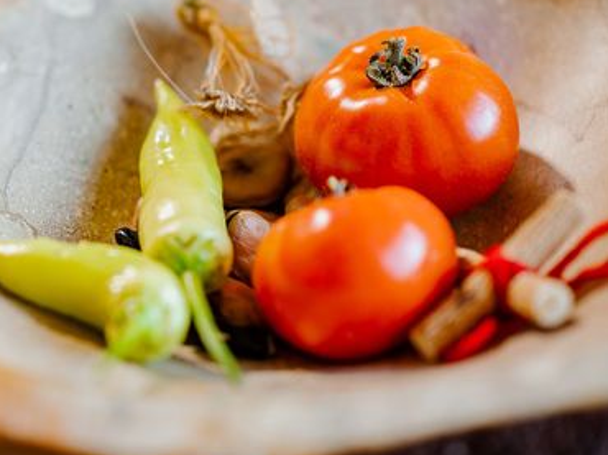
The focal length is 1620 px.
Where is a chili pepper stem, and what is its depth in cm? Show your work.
Position in the image: (209, 326)
Edge pixels: (184, 271), (232, 380)
Size in pixels = √((232 - 184)² + (380 - 271)²) = 119 px
Physical size ≈ 3.8 cm
Depth = focal length · physical size / size in pixels = 1620 · 3.8 / 119 = 51.7 cm
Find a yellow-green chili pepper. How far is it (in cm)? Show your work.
Position in the image: (184, 212)
Edge pixels: (158, 81), (230, 376)
Size in pixels = √((230 - 158)² + (376 - 81)²) = 304 px
Physical size ≈ 10.7 cm
Depth = focal length · physical size / size in pixels = 1620 · 10.7 / 304 = 57.0 cm
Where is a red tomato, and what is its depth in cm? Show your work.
Position in the image: (409, 119)
Edge pixels: (299, 104), (516, 133)
Size in pixels = √((516 - 299)² + (133 - 104)²) = 219 px
Physical size ≈ 7.9 cm
Depth = focal length · physical size / size in pixels = 1620 · 7.9 / 219 = 58.4 cm
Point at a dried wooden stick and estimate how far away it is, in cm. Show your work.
Position in the image: (520, 289)
Edge pixels: (421, 355), (580, 219)
Size in pixels = √((580 - 421)² + (355 - 219)²) = 209 px
Physical size ≈ 6.7 cm
Depth = focal length · physical size / size in pixels = 1620 · 6.7 / 209 = 51.9 cm
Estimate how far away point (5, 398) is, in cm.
47.4
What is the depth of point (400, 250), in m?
0.522
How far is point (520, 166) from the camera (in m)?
0.615
